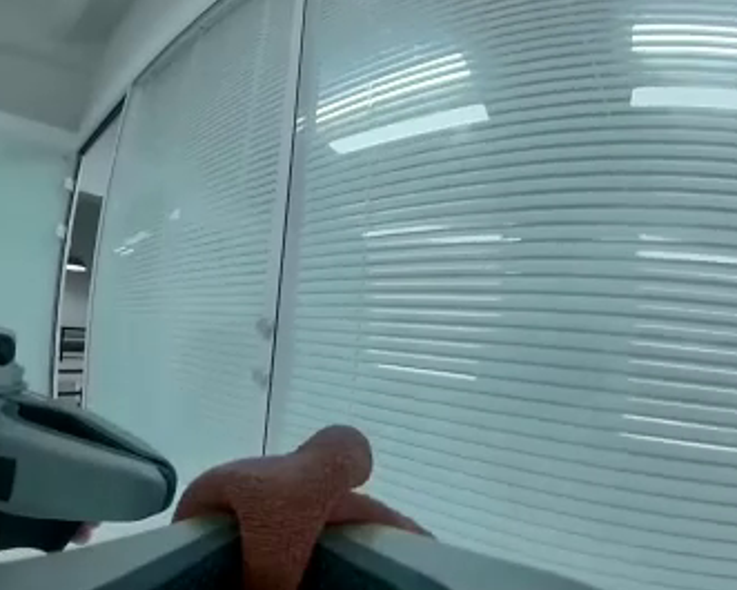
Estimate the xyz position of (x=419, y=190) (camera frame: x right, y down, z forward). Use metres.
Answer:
(0.080, -0.158, 0.525)

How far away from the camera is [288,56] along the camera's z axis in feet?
2.192

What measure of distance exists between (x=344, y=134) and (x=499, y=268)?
0.349 metres

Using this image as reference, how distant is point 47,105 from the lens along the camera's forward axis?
109.7cm

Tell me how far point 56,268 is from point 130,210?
0.752 m

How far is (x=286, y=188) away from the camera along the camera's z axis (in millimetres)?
630

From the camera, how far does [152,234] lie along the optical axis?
0.829 metres

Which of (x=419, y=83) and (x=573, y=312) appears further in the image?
(x=419, y=83)

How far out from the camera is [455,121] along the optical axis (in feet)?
1.676

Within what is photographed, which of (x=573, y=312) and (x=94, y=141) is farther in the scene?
(x=94, y=141)

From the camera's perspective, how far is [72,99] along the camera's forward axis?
1.174m

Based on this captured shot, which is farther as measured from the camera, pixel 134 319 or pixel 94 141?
pixel 94 141

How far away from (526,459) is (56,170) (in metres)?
2.012

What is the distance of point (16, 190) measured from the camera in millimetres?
1020

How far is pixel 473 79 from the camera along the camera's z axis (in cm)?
50.4

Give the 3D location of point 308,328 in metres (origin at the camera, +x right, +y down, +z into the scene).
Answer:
(-0.102, 0.057, 0.575)

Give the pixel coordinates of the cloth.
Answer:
[268,555]

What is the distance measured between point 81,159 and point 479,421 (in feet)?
6.182
